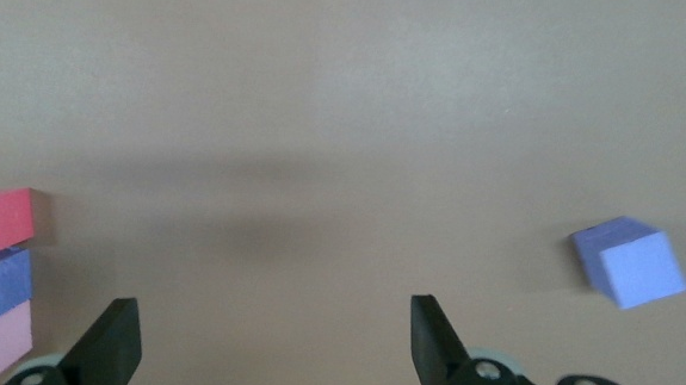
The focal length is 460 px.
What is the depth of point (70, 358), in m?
0.12
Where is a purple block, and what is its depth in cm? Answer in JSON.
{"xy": [626, 254], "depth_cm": 42.1}
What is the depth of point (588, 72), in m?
0.47
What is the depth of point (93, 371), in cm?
11.6
